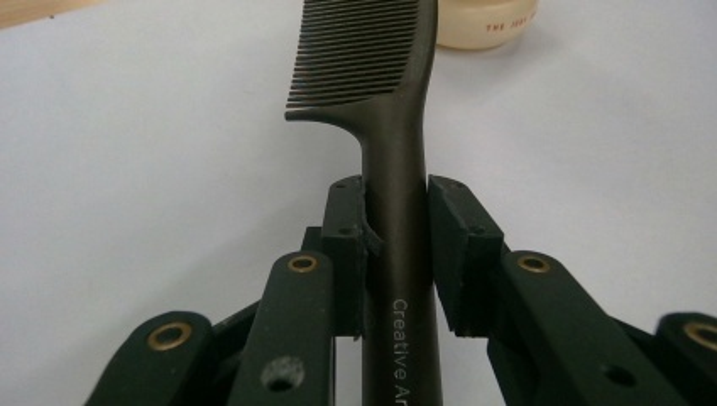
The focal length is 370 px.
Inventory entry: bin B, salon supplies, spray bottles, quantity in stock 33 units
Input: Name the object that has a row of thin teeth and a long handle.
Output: a comb
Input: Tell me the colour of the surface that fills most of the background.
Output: The surface is white.
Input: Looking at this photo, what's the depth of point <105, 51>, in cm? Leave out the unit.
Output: 21.8
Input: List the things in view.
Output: comb, gripper jaws, round cream container
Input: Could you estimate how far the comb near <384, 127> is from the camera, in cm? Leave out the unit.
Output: 9.7
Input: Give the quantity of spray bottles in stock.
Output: 33 units
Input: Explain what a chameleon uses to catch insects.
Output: A chameleon catches insects with its long, sticky tongue.
